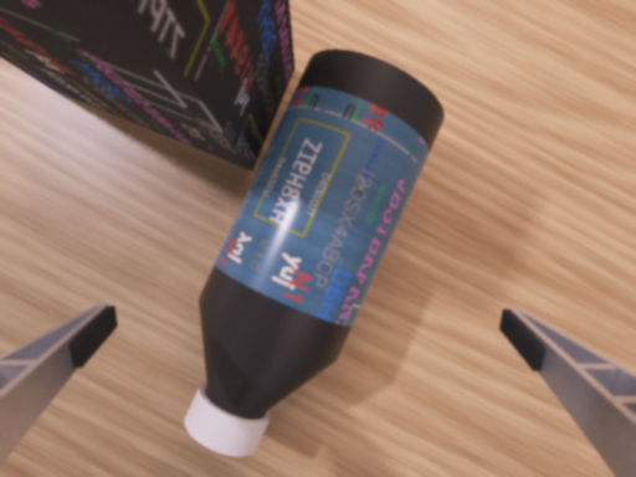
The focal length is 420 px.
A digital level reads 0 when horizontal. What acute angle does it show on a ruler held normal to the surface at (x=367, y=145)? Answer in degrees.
80
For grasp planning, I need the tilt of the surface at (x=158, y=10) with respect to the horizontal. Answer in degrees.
90
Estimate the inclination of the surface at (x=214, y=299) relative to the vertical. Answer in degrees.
44
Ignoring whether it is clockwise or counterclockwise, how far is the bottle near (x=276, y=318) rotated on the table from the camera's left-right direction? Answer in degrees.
66
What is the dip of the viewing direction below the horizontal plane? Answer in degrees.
88
